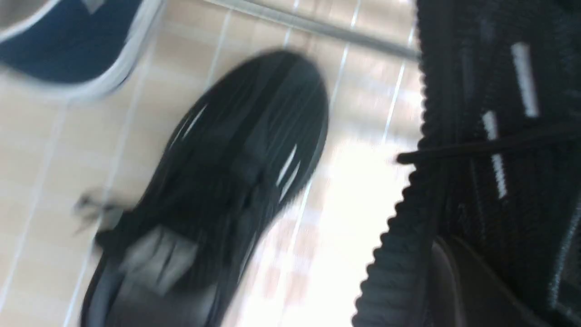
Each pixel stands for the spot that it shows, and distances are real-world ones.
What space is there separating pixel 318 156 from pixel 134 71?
0.155m

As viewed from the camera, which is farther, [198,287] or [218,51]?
[218,51]

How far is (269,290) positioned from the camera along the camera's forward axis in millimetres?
314

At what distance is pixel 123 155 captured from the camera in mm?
311

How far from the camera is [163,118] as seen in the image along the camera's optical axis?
31.4 centimetres

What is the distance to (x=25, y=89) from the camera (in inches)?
12.14

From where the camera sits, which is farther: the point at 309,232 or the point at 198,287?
the point at 309,232

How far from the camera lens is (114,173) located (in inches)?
12.19

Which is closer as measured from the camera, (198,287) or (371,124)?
(198,287)

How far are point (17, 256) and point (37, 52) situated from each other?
0.620ft

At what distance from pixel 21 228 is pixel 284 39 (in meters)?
0.243

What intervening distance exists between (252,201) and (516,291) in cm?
18.3

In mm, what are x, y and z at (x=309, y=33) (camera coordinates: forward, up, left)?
(325, 104, -15)

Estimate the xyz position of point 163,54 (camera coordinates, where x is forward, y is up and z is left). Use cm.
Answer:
(31.6, 8.6, 9.8)

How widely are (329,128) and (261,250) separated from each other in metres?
0.108

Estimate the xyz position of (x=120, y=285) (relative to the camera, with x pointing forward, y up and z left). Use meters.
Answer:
(0.208, -0.060, 0.085)

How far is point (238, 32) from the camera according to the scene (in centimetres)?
32.1

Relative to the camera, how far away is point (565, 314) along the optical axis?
82mm

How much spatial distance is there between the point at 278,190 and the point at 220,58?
0.116 m

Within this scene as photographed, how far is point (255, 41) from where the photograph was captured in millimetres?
322

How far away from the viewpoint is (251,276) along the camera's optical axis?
0.313m
